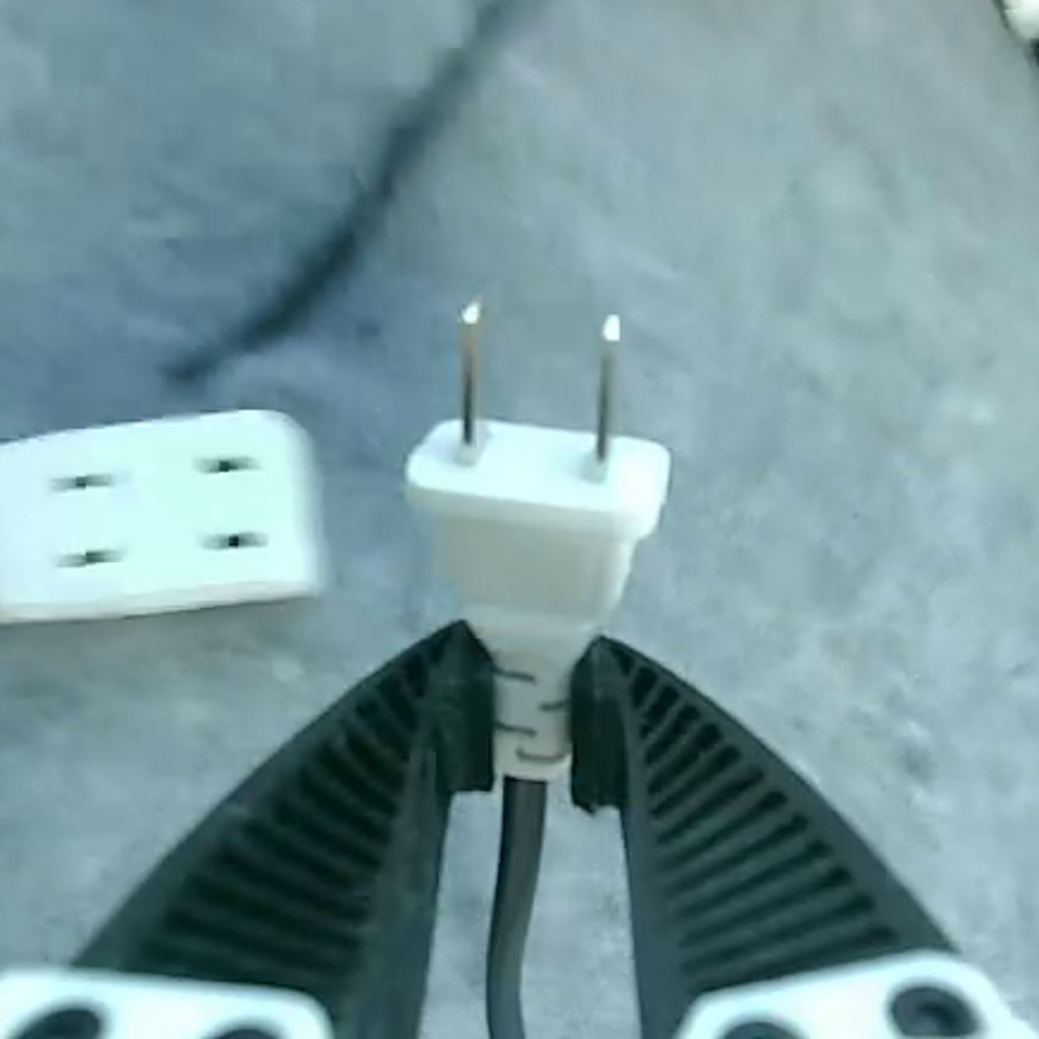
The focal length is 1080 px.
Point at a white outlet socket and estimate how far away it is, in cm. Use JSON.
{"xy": [141, 513], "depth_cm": 18.3}
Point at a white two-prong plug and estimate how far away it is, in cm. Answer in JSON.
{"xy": [534, 508], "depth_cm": 11.5}
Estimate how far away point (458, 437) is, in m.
0.123
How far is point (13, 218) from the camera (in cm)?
20.4
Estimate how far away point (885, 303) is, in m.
0.228
